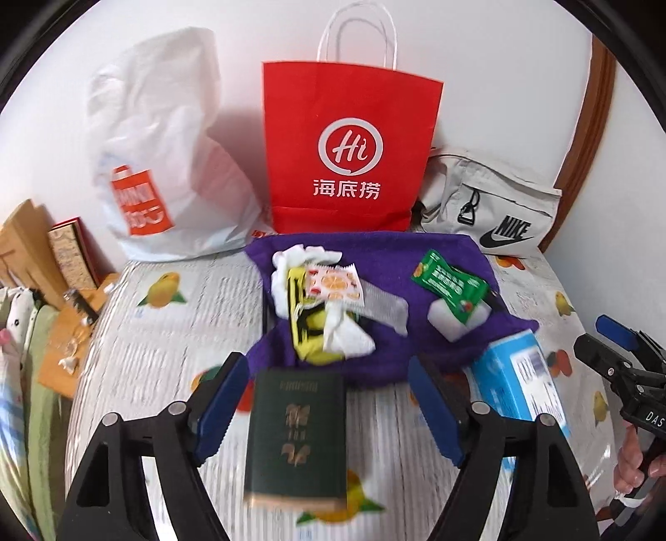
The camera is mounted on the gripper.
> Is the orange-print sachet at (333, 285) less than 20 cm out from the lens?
no
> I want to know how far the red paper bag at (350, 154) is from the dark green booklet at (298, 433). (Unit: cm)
32.3 cm
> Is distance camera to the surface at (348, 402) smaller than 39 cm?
yes
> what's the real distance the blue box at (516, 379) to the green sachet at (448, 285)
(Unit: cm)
14.9 cm
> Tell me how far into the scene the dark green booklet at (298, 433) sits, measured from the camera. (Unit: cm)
17.4 cm
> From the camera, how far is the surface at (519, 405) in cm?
19.4 cm
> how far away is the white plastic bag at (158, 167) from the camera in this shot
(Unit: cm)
21.2 cm
